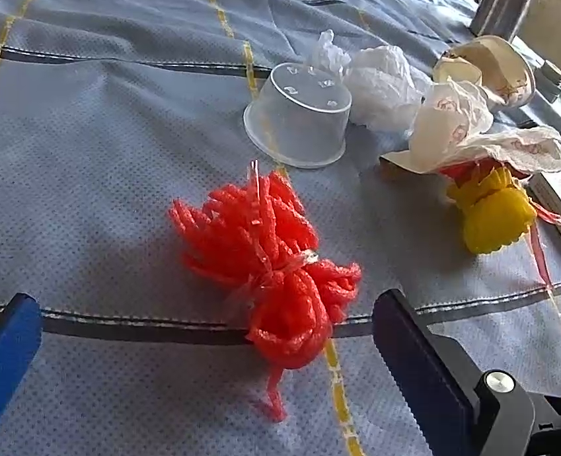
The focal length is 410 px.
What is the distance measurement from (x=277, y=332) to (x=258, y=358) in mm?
20

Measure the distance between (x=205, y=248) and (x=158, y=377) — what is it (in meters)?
0.044

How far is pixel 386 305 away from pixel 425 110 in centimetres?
13.9

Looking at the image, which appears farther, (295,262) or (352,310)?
(352,310)

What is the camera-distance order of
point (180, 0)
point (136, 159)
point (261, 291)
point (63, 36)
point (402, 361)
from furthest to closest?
point (180, 0) > point (63, 36) > point (136, 159) > point (261, 291) > point (402, 361)

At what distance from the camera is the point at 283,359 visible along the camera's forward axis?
0.115 m

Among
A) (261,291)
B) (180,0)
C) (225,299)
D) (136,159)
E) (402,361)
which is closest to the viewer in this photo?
(402,361)

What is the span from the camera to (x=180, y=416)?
11.1 cm

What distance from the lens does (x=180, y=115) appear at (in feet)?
0.633

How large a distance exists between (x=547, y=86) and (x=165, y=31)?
47.7 centimetres

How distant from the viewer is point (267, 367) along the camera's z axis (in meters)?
0.130

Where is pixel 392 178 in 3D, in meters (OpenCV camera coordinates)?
(0.061, -0.025, 0.215)

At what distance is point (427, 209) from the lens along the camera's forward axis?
0.682ft

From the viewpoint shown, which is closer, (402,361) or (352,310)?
(402,361)

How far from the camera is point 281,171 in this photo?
0.191 m

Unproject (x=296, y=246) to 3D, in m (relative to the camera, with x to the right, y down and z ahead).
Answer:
(0.005, 0.006, 0.126)

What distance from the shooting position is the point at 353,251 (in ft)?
0.570

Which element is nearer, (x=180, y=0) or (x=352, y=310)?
(x=352, y=310)

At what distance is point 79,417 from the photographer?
0.099m

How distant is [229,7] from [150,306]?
0.891 ft

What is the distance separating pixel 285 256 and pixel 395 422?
74mm

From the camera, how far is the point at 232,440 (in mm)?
111

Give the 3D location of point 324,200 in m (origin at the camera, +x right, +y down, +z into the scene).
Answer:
(0.021, -0.012, 0.188)
